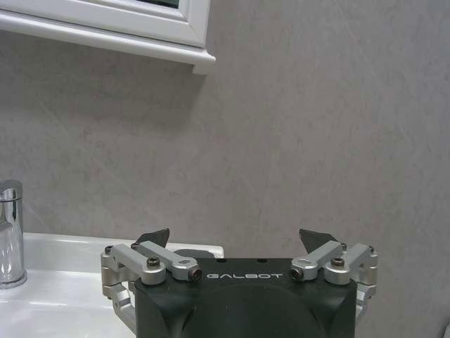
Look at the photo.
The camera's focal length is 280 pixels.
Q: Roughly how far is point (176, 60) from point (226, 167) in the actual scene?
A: About 0.236 meters.
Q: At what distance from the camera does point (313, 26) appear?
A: About 0.530 meters.
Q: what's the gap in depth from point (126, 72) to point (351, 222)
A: About 0.124 meters.
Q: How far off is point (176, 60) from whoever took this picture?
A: About 0.423 meters.
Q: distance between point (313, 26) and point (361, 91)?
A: About 0.168 meters.
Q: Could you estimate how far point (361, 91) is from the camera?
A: About 0.570 meters.
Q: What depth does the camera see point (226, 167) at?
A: About 0.573 meters.
